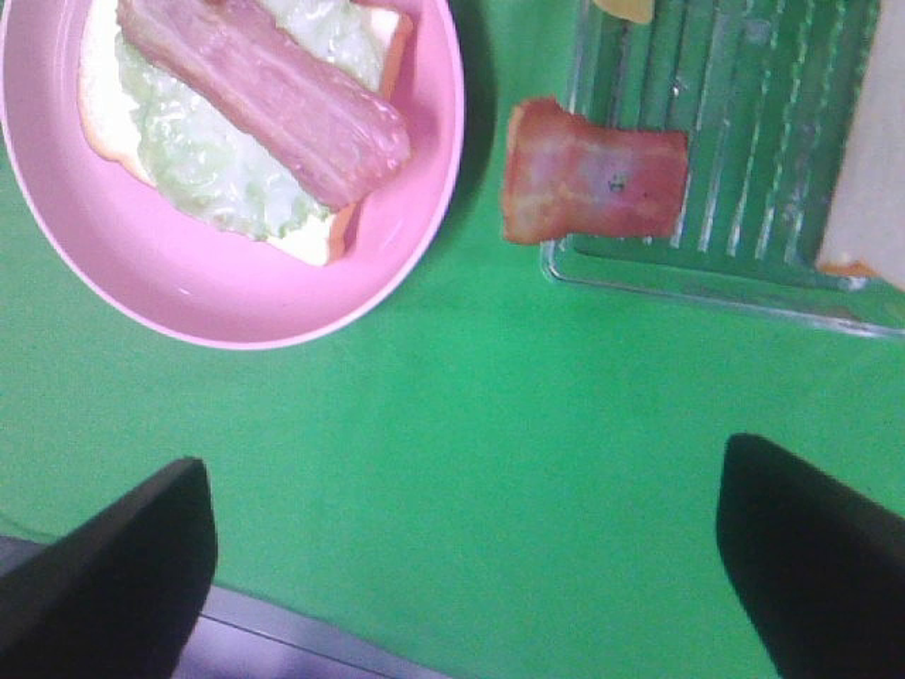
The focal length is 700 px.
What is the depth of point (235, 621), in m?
0.381
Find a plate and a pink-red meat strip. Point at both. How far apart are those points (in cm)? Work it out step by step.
Plate: pixel (200, 283), depth: about 33.1 cm
Pink-red meat strip: pixel (341, 137), depth: about 28.1 cm
Gap across the image: about 9.2 cm
Depth gap = 33.1 - 28.1 = 5.0 cm
Total distance = sqrt(gap across the image^2 + depth gap^2) = sqrt(9.2^2 + 5.0^2) = 10.5 cm
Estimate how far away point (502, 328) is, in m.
0.319
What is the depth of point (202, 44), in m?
0.287
